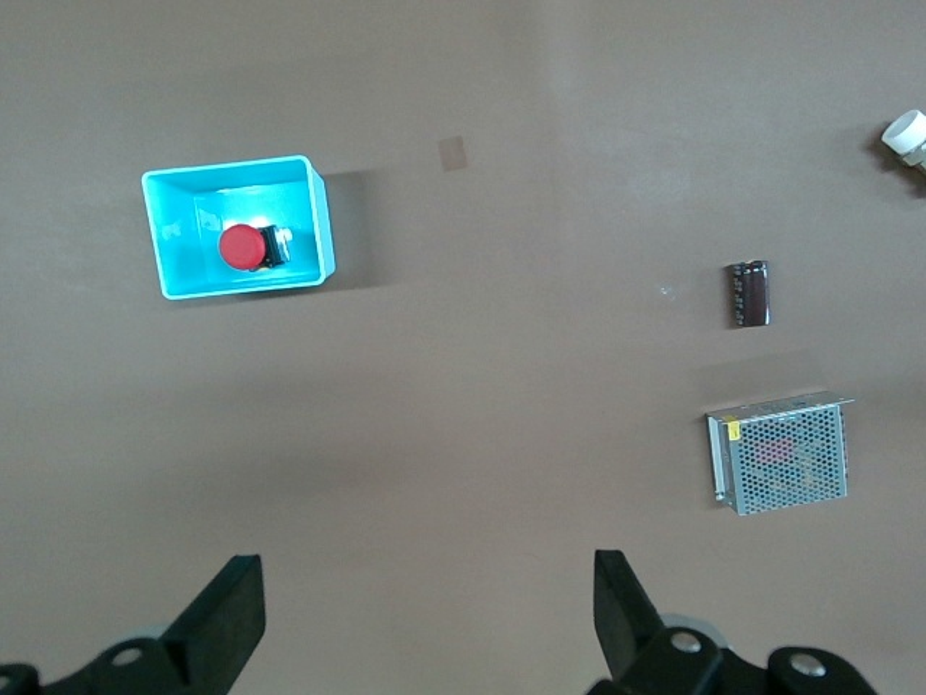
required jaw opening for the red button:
4 cm.
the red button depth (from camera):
47 cm.
